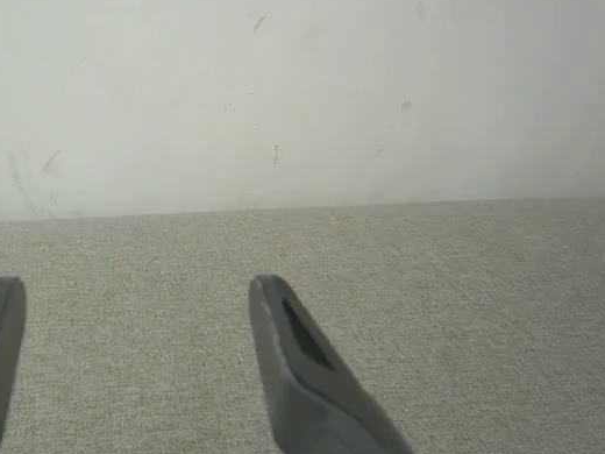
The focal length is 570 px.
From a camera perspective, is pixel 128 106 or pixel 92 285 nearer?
pixel 92 285

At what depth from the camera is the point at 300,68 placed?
1.803 feet

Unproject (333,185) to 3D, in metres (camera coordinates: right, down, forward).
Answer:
(0.029, -0.043, 0.631)

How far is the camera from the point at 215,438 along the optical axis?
257 mm

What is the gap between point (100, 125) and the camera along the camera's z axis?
52.6cm

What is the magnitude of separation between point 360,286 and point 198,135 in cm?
26.0

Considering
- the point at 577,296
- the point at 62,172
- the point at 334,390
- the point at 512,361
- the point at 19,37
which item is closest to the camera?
the point at 334,390

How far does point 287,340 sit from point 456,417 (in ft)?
0.742

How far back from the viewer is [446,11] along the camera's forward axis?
557mm

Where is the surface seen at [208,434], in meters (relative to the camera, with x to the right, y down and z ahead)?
(-0.042, 0.094, 0.259)

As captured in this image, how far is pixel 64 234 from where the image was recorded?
40.1 centimetres

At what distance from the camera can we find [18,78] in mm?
480

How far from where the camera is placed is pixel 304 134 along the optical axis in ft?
1.935

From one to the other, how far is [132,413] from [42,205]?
0.365 metres

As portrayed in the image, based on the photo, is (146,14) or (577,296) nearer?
(577,296)

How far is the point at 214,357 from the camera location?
300mm

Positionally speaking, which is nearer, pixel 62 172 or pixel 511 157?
pixel 62 172

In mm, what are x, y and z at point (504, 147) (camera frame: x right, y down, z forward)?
(202, -83, 658)

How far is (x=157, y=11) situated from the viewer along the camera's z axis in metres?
0.485

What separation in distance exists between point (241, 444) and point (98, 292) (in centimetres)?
13.7

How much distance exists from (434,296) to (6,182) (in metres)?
0.409

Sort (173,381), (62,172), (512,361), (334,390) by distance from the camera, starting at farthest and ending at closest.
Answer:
1. (62,172)
2. (512,361)
3. (173,381)
4. (334,390)
